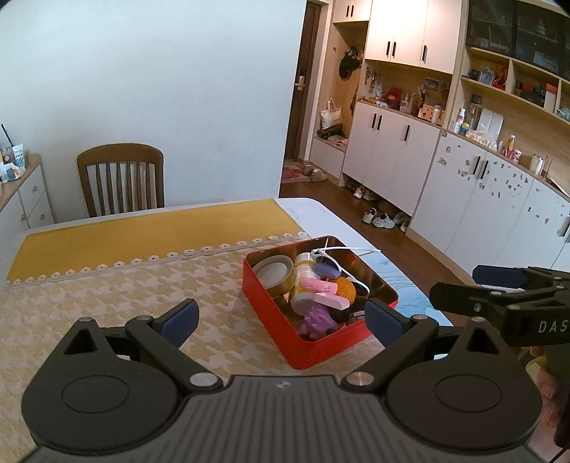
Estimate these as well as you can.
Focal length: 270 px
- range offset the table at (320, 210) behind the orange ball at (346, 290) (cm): 32
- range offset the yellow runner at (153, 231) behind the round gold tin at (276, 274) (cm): 12
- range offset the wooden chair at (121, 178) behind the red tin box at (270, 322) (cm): 70
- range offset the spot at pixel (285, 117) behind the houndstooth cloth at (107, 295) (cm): 96
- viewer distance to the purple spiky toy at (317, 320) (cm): 34
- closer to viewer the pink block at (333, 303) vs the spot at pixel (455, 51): pink block at (333, 303)
